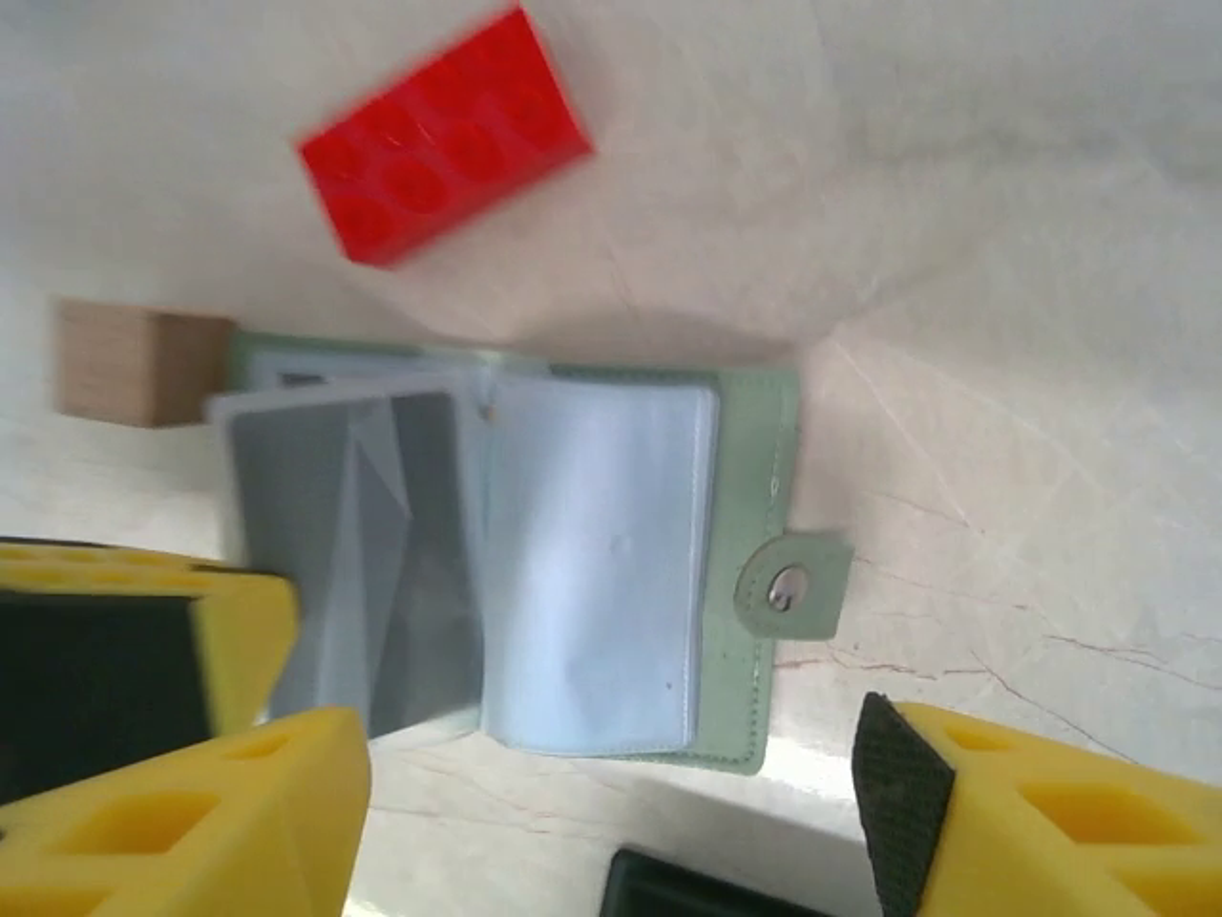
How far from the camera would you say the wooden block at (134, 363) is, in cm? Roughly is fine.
I'd say 18 centimeters.
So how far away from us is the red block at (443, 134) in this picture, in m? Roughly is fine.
0.17 meters.
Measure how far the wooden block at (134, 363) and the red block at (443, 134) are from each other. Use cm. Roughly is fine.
About 10 centimeters.
